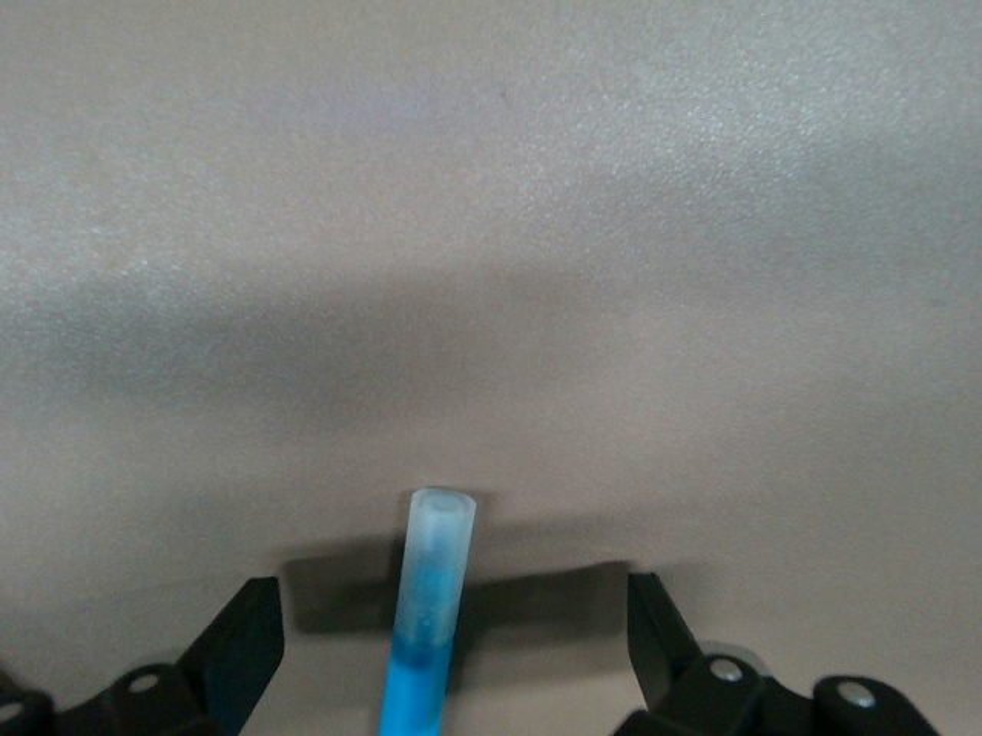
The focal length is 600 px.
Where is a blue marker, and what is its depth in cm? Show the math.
Location: (430, 614)
Edges: (396, 609), (457, 618)
Span in pixels = √((457 - 396)² + (618 - 609)²) = 62 px
Real span ≈ 1.5 cm
Depth = focal length · real span / span in pixels = 600 · 1.5 / 62 = 14.5 cm
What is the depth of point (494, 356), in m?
0.135
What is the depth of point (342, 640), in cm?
14.9
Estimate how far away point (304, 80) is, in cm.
12.2
